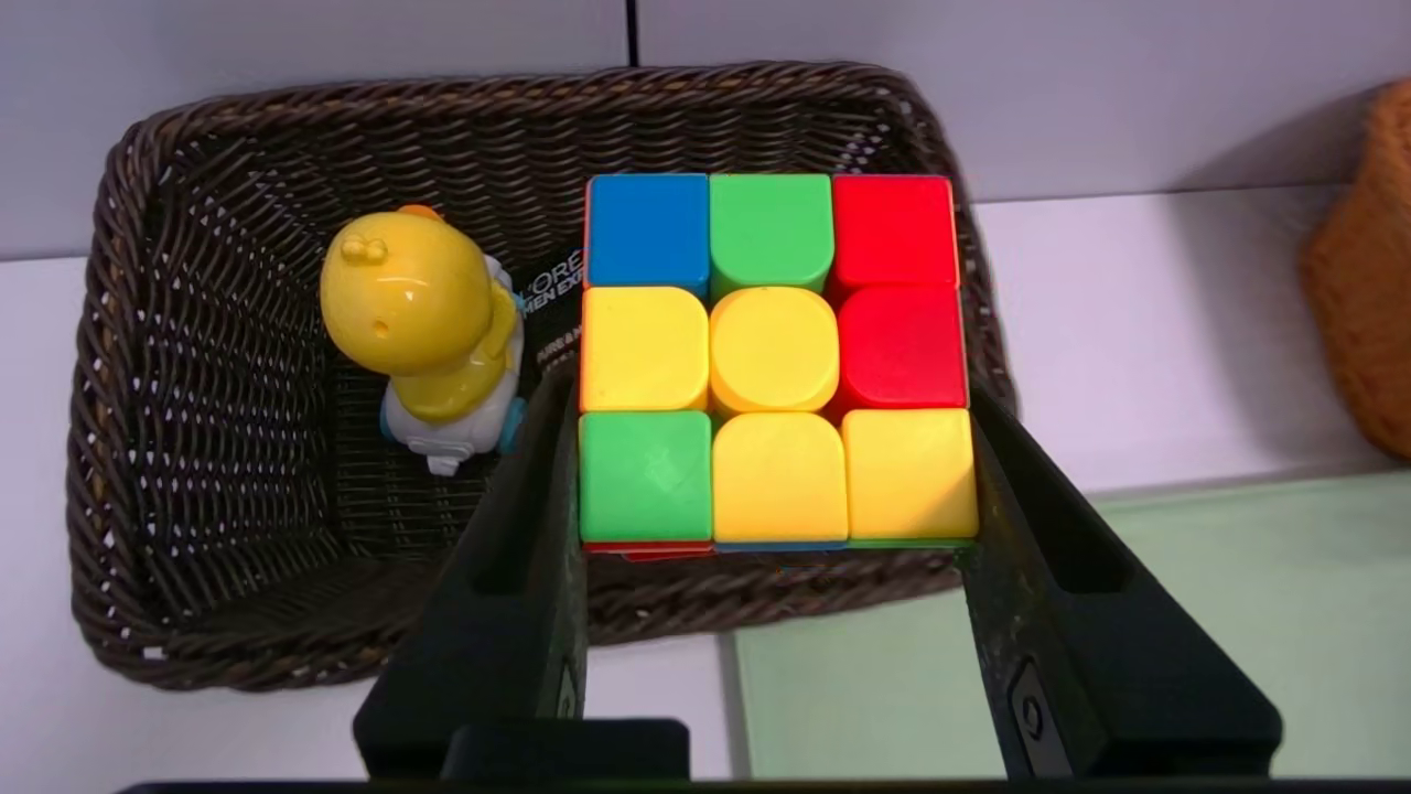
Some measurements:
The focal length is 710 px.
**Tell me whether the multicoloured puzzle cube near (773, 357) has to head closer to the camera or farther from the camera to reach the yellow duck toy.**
farther

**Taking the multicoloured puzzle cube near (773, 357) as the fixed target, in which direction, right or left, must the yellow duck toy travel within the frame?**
right

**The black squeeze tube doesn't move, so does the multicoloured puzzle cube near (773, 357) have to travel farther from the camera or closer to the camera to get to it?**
farther

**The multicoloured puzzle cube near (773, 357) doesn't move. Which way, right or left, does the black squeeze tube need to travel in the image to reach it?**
right

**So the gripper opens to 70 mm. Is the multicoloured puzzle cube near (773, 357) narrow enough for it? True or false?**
true

